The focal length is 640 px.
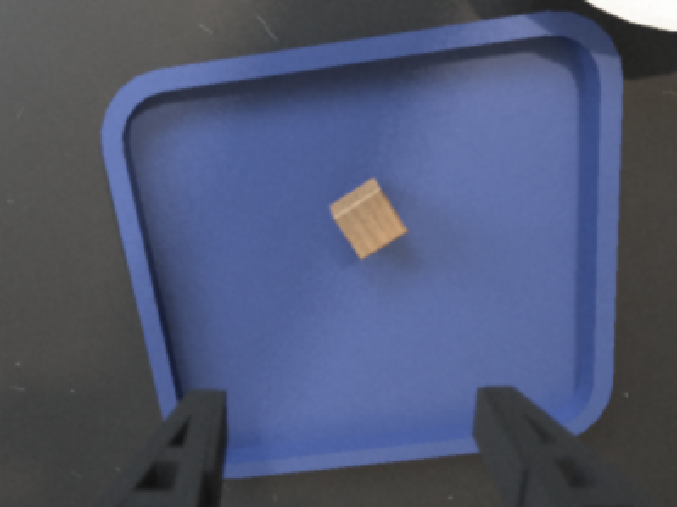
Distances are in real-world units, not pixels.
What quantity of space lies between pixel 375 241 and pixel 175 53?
0.329 ft

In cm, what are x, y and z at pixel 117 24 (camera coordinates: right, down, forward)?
(-8.0, -8.3, 22.7)

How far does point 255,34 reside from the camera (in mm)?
232

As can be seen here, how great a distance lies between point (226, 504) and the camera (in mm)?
292

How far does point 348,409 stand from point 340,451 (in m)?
0.02

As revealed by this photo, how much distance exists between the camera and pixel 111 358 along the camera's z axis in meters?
0.27

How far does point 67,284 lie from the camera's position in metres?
0.25

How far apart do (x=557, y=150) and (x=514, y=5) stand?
0.179 feet

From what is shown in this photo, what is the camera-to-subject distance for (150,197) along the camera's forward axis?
24.3 cm

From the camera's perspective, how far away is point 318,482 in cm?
29.2

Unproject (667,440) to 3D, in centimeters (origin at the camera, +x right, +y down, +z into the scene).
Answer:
(14.5, 8.3, 29.7)

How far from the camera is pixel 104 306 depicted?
258 millimetres

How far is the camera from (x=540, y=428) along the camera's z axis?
0.09 meters
